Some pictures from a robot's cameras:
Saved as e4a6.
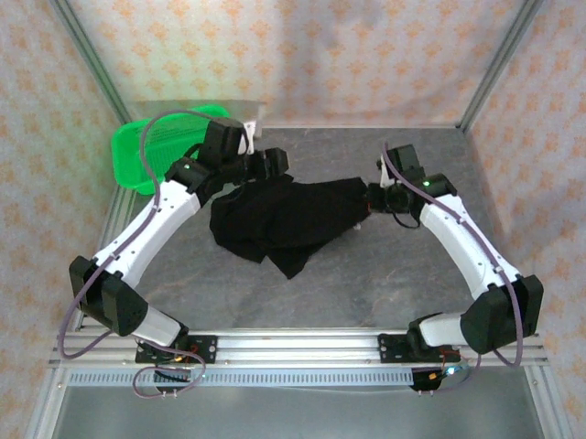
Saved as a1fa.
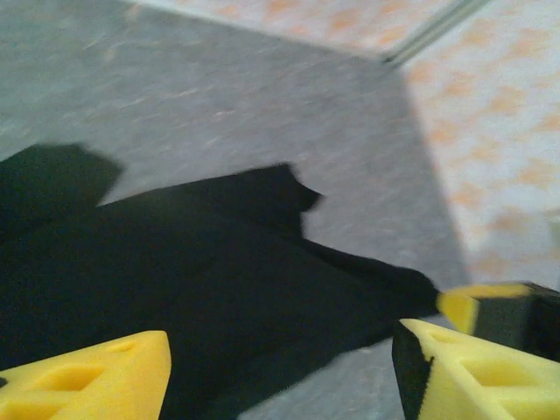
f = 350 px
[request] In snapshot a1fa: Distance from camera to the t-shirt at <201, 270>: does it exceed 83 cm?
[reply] Nope.
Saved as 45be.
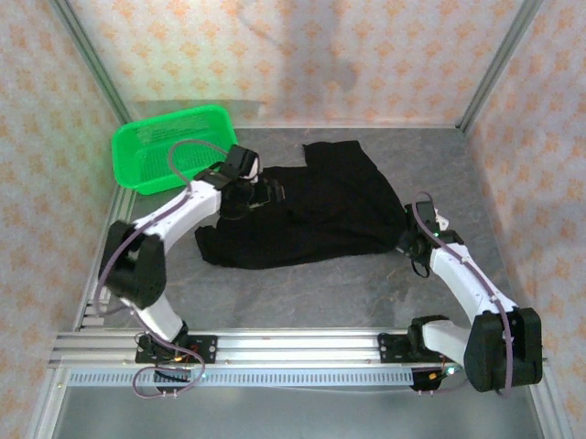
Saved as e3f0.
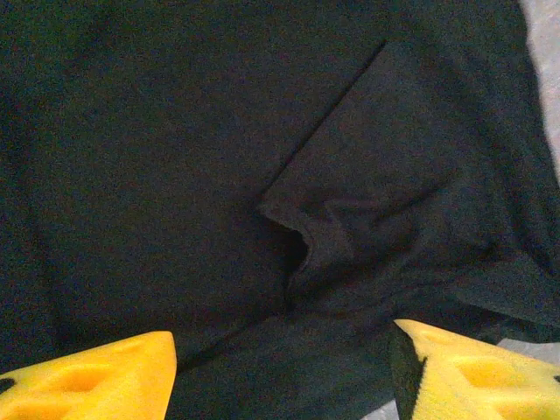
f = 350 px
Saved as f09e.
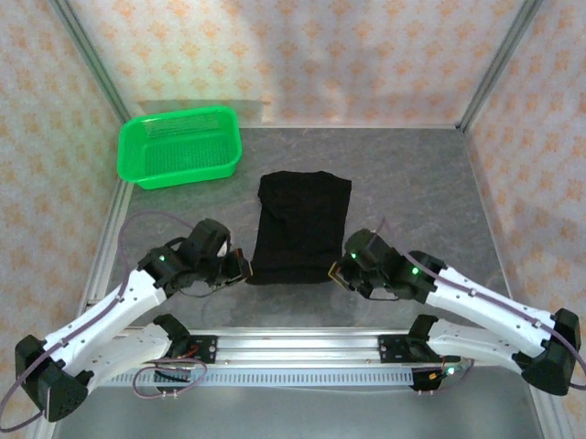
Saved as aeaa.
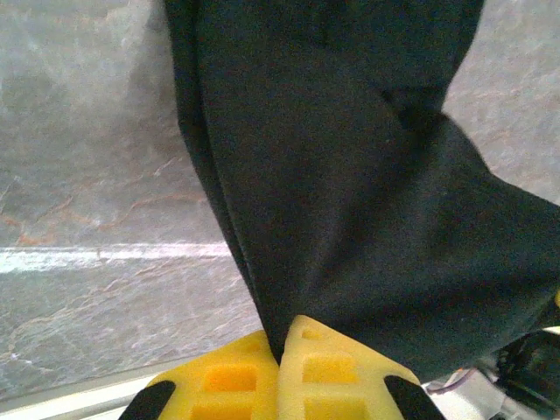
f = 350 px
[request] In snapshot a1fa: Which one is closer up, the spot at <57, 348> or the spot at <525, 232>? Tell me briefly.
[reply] That would be the spot at <57, 348>.
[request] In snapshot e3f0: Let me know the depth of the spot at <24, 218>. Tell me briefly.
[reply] Maybe 16.0 cm.
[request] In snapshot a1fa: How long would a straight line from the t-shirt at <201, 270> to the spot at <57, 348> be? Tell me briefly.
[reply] About 14.0 cm.
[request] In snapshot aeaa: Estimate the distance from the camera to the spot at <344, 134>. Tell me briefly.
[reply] I'd say 23.2 cm.
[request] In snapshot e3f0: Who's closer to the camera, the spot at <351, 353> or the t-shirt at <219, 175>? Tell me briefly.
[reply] The t-shirt at <219, 175>.
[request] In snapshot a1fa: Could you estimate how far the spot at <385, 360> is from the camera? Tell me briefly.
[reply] It's about 48.7 cm away.
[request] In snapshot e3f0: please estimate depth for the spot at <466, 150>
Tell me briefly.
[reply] 30.6 cm from the camera.
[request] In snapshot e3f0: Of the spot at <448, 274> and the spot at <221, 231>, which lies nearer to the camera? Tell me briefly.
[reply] The closer one is the spot at <221, 231>.
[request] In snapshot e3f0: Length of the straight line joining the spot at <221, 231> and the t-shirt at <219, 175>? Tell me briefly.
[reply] Close to 3.3 cm.
